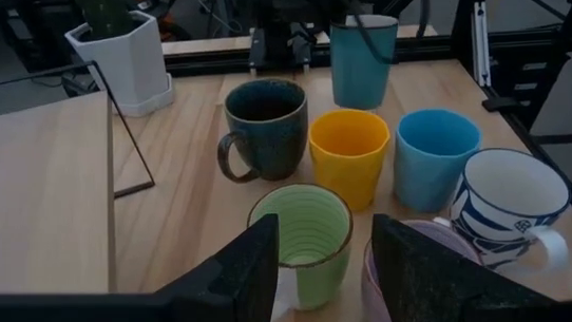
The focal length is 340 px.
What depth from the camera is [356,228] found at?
39.5cm

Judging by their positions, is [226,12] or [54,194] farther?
[226,12]

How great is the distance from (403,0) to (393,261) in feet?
2.086

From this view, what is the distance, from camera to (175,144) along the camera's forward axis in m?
0.549

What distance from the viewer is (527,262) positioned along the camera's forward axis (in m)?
0.307

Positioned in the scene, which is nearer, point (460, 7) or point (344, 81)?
point (344, 81)

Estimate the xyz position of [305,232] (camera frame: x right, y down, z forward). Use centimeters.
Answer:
(1.9, 6.9, 32.4)

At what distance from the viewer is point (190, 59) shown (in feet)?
2.446

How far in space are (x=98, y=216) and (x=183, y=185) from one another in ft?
0.760

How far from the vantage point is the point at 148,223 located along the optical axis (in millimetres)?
428

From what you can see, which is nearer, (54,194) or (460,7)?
(54,194)

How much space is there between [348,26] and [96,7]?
1.259 ft

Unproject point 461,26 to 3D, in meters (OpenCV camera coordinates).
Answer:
(0.340, -0.259, 0.652)

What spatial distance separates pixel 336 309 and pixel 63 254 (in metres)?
0.232

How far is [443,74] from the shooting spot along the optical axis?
647mm

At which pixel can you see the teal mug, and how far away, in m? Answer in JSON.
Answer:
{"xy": [361, 58], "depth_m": 0.456}

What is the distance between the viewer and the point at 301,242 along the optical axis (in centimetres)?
32.8

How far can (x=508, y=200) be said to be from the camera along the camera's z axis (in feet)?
0.907
